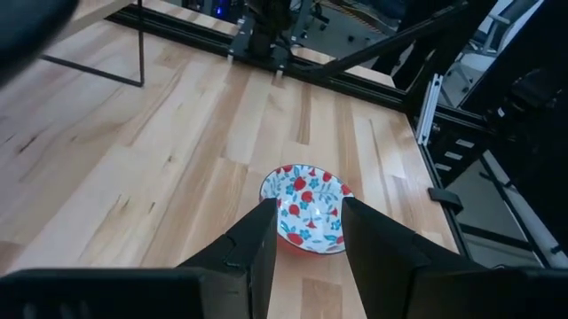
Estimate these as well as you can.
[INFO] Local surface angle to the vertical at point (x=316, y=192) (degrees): 30
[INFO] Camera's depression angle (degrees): 42
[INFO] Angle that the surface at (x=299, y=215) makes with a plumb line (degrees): 78
